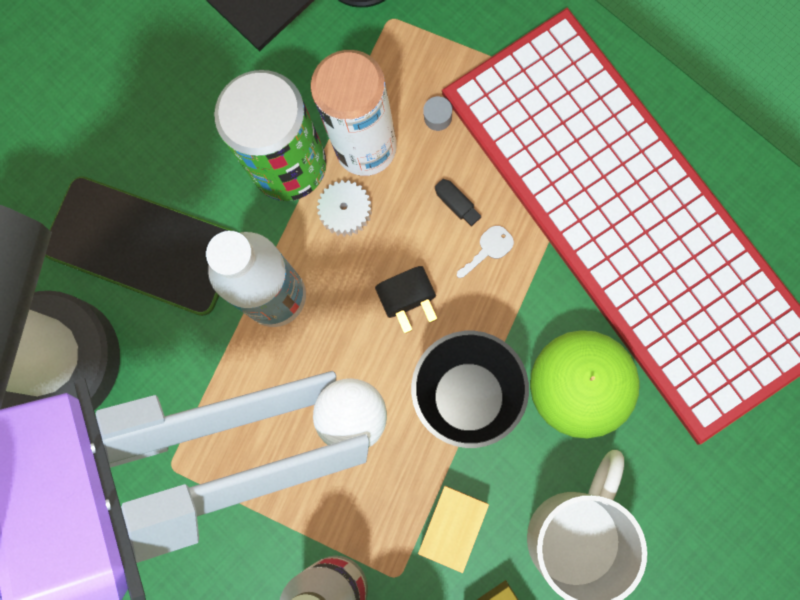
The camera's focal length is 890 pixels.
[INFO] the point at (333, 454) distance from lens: 453mm.
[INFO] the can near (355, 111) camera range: 632mm.
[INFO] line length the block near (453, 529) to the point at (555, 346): 158mm.
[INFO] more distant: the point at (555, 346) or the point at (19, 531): The point at (555, 346).
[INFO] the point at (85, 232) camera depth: 762mm.
